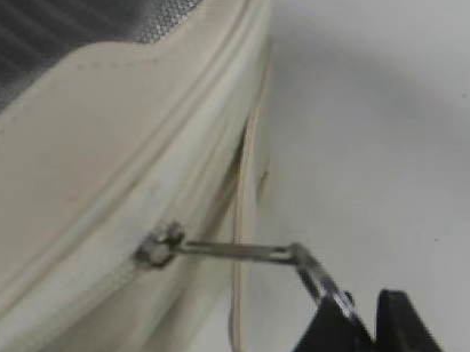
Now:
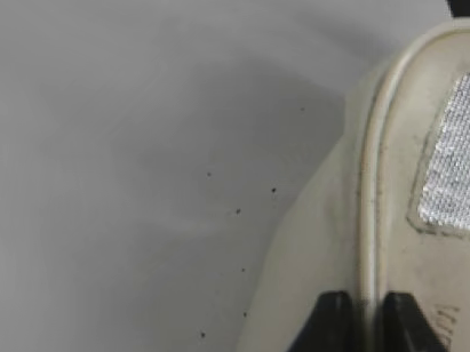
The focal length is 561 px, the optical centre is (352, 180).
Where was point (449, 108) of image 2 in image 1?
out of view
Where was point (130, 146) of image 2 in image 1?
out of view
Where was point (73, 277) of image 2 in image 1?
out of view
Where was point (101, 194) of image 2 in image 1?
out of view
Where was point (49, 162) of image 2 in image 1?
out of view
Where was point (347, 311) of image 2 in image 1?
on the gripper
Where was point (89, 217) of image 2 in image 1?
out of view
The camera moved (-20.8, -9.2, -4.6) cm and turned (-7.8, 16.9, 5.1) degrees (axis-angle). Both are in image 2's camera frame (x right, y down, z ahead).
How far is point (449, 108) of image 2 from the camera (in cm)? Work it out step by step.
In image 1: out of view, so can't triangulate
Estimated depth ≈ 16.1 cm
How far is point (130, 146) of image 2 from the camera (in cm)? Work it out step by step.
In image 1: out of view, so can't triangulate
Estimated depth ≈ 27.2 cm
